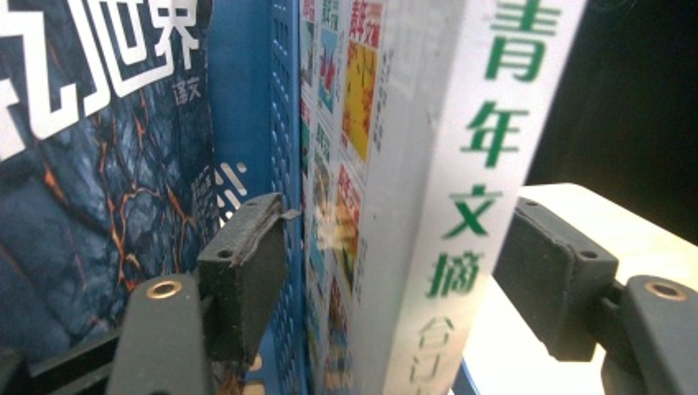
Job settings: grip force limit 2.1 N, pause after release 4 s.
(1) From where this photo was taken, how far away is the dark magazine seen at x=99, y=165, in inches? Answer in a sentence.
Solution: Along the camera's viewing axis, the dark magazine seen at x=99, y=165 is 4.1 inches out.
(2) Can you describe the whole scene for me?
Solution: Two dark gripper fingers sit on either side of an upright white book with green Chinese characters on its spine and small colourful cover pictures on its side. To the left are a blue perforated holder and a dark blue cover with orange vein-like lines and large white characters. A pale surface and a black background are visible on the right.
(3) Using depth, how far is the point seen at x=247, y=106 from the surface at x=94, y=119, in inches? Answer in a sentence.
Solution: Going straight from the point seen at x=247, y=106 to the surface at x=94, y=119 covers 5.4 inches.
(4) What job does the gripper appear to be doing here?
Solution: Handling a book at a blue holder
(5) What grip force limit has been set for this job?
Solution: The grip force limit is 2.1 N.
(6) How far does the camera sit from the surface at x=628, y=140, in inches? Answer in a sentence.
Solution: Measured from the camera, the surface at x=628, y=140 is 53.0 inches away.
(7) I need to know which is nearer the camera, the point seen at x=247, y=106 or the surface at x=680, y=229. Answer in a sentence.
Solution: Depth-wise, of the point seen at x=247, y=106 and the surface at x=680, y=229, the nearer is the point seen at x=247, y=106.
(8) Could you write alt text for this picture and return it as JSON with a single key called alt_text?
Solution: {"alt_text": "Two dark gripper fingers on either side of a white book with green Chinese characters on its spine, beside a blue perforated holder and a dark cover"}
